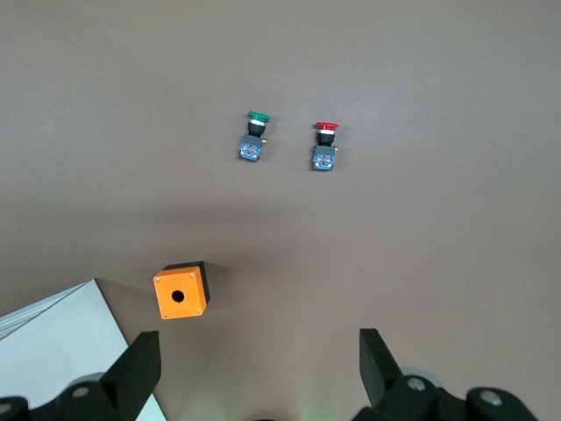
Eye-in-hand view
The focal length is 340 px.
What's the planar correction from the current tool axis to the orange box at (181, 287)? left: 0.156 metres; down: 0.115 metres
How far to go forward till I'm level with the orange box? 0.401 metres
